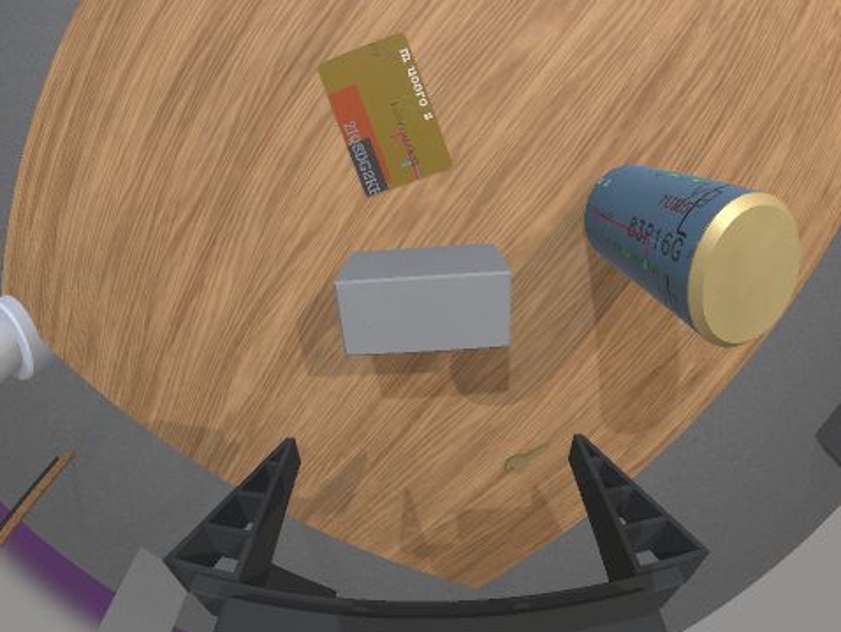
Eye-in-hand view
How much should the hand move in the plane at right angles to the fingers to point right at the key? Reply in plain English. Aligning the claw with the key in the gripper's frame takes 74 millimeters right and 139 millimeters down.
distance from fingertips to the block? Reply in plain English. The block is located 85 millimeters from the end effector's fingertips.
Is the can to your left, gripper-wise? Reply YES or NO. NO
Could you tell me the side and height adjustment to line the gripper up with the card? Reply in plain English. Getting the TCP in line with the card takes 27 millimeters left and 113 millimeters up.
